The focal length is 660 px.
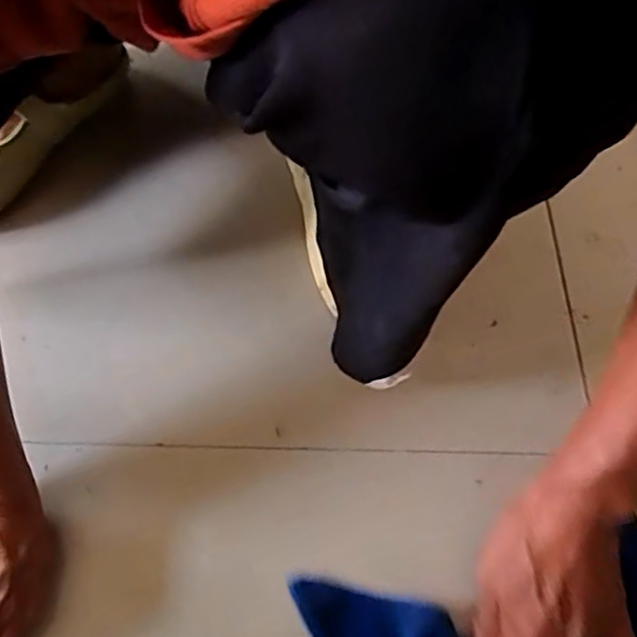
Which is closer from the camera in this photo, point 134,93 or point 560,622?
point 560,622

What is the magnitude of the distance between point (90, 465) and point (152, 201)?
0.24m

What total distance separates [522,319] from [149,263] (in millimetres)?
303

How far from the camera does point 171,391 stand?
1.627 feet

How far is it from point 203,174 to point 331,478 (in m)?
0.29

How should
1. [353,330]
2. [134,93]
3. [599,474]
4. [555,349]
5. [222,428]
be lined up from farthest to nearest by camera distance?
[134,93]
[555,349]
[222,428]
[353,330]
[599,474]

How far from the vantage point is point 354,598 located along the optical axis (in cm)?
41.7

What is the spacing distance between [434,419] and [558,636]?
16.1cm

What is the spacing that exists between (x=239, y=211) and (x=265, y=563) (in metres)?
0.29

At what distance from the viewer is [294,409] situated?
486 millimetres

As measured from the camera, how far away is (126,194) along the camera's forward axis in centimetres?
57.4

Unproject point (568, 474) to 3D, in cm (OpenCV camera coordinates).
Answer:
(13.4, 8.5, 37.1)

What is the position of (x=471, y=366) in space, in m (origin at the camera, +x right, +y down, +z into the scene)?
(0.115, 0.038, 0.519)

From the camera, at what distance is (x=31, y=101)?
0.51m

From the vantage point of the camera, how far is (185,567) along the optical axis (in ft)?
1.41

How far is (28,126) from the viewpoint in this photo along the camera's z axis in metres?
0.52

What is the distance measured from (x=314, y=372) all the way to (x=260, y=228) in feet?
0.45

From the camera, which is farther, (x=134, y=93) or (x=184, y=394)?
(x=134, y=93)

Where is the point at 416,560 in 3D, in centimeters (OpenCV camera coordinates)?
(6.4, 16.1, 44.2)

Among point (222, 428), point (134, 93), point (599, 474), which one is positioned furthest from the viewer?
point (134, 93)

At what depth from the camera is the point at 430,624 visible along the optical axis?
407 mm

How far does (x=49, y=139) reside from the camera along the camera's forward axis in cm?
55.1

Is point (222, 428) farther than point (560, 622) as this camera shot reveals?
Yes
